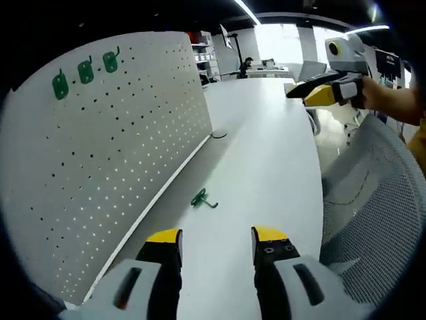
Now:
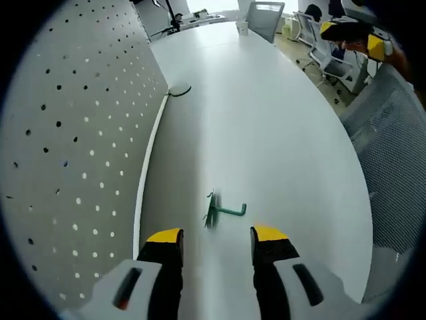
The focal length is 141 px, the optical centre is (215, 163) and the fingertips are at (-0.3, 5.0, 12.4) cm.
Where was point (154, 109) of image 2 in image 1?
[195, 143]
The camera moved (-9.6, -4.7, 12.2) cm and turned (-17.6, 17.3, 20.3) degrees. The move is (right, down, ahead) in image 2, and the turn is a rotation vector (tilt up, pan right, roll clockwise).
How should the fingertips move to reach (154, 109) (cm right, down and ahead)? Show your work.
In image 1: (195, 143)
Lens distortion: too large to triangulate
Depth ≈ 23.9 cm
Right of the camera ≈ -11.6 cm
Down from the camera ≈ -10.2 cm
Offset = (right, down, depth) − fingertips = (-11.6, -10.2, 23.9) − (-0.3, 5.0, 12.4) = (-11.3, -15.2, 11.5) cm
Would the fingertips close on that exact spot? no
